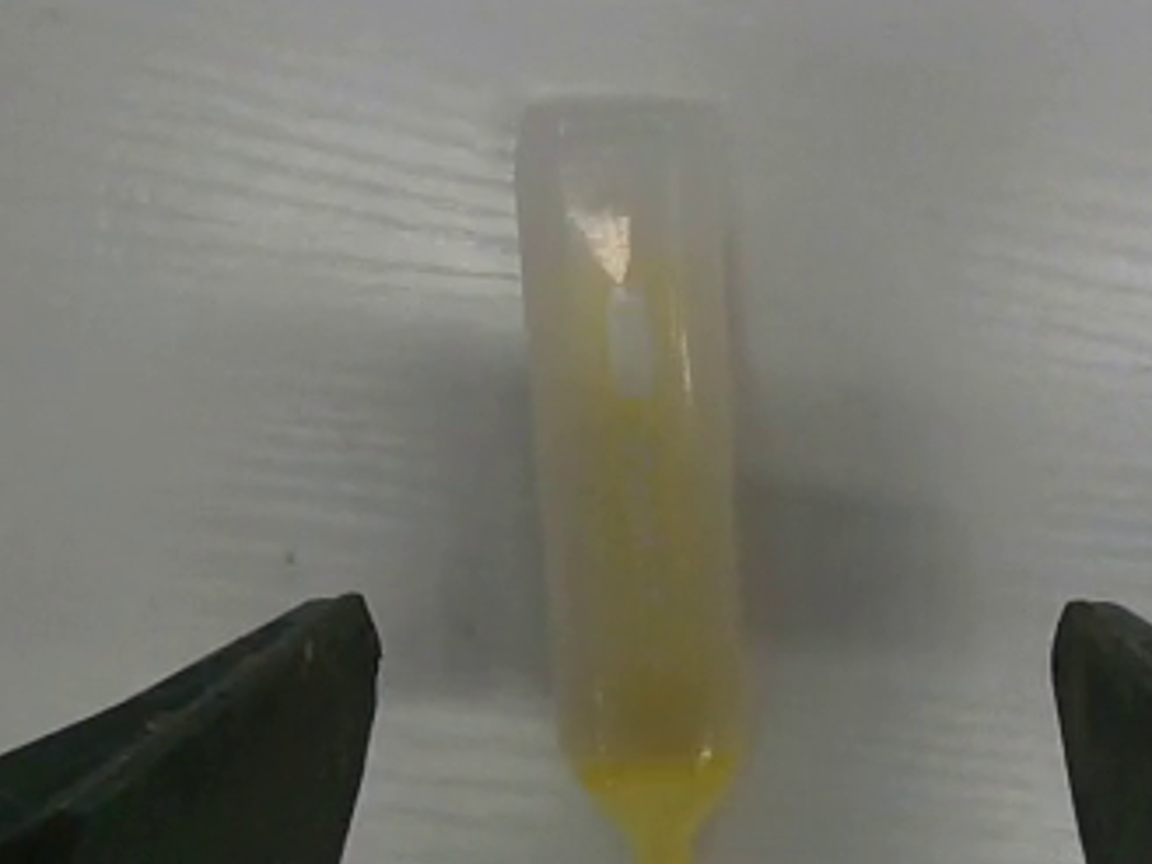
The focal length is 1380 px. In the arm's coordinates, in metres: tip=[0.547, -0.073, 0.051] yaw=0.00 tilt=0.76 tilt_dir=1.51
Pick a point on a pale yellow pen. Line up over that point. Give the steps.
Pale yellow pen: at (635, 456)
Going straight down, the gripper lands at: (711, 596)
Offset right in the image ≈ -0.008 m
Offset up in the image ≈ 0.017 m
Image right, in the arm's axes = (cos(yaw), sin(yaw)) = (cos(0.00), sin(0.00)) = (1.000, 0.000)
Image up, in the arm's axes = (-sin(yaw), cos(yaw)) = (0.000, 1.000)
Move = offset right × image right + offset up × image up = -0.008 × (1.000, 0.000) + 0.017 × (0.000, 1.000) = (-0.008, 0.017) m
Target = tip + move = (0.547, -0.073) + (-0.008, 0.017) = (0.539, -0.056) m
Length of the move = √((-0.008)² + 0.017²) = 0.019 m
Lined up before moving (within 0.02 m)? 0.019 < 0.02, so yes
